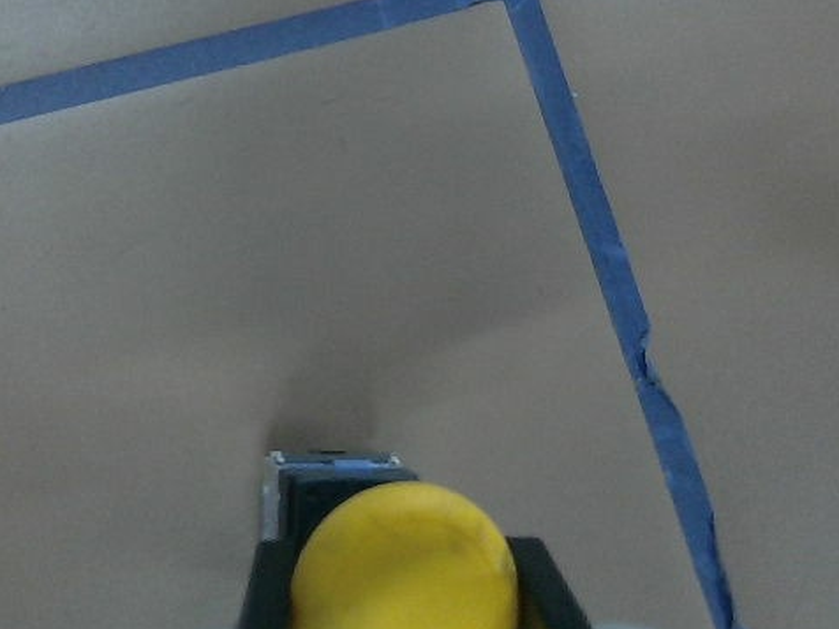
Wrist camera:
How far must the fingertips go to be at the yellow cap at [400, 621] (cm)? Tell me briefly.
2.7 cm from the fingertips.
